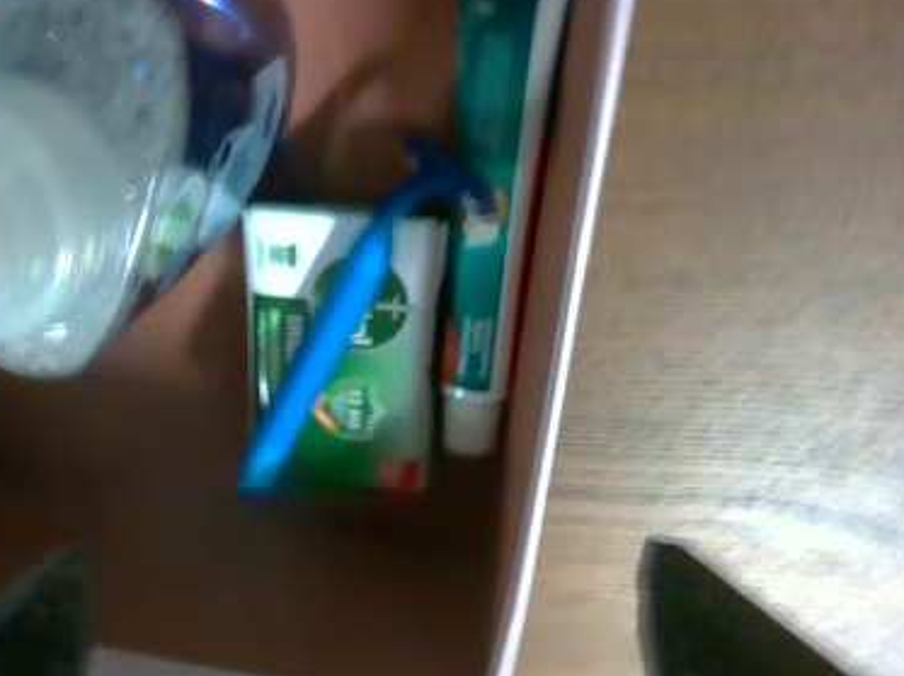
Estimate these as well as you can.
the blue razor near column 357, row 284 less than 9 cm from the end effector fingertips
no

